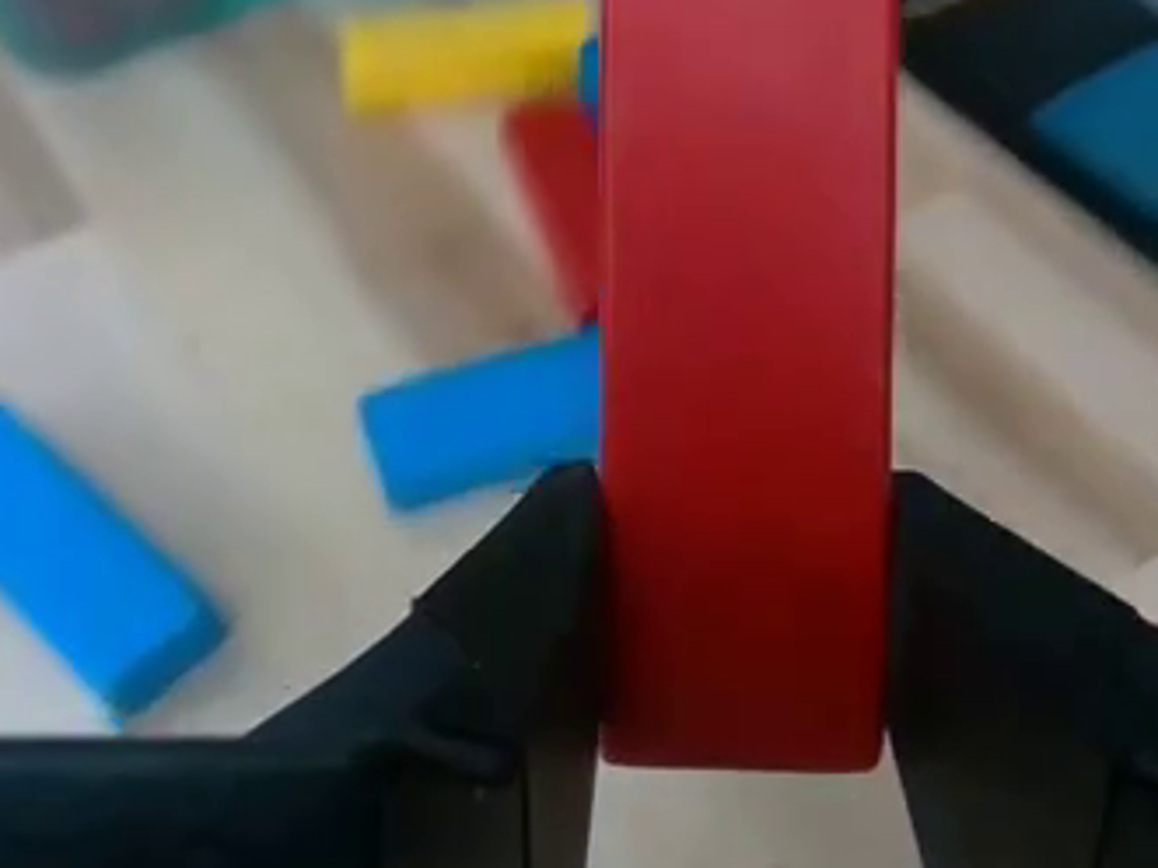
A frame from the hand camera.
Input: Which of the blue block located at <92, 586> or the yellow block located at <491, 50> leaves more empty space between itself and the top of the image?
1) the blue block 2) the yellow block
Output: 1) the blue block
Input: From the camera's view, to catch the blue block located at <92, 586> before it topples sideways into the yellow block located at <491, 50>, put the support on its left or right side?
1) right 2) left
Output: 1) right
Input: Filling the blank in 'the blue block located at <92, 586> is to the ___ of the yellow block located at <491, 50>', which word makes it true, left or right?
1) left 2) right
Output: 1) left
